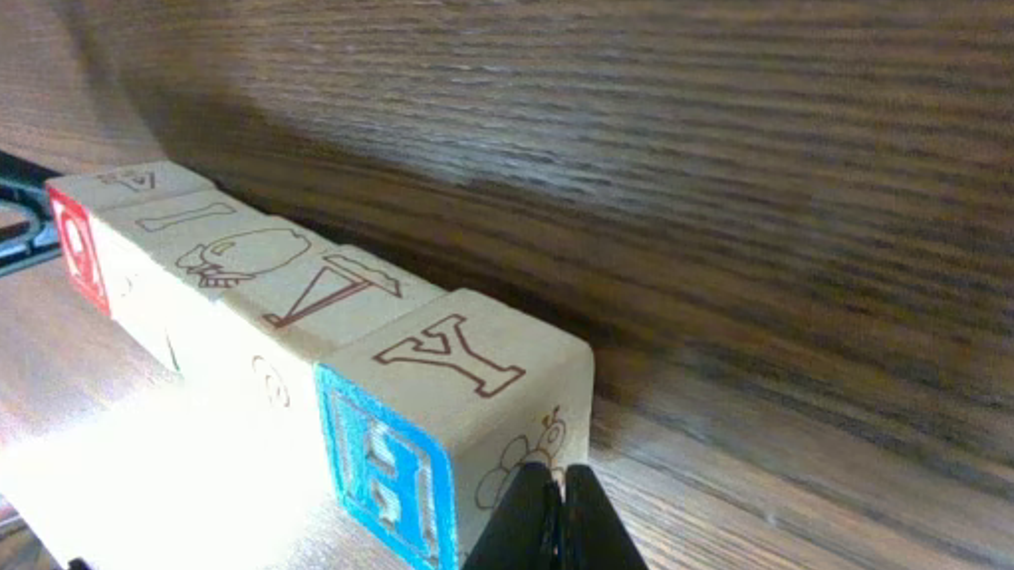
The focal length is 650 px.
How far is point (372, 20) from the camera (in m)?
0.117
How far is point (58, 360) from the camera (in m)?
0.338
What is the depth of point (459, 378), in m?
0.093
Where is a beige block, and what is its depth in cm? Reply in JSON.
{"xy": [459, 390], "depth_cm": 9.1}
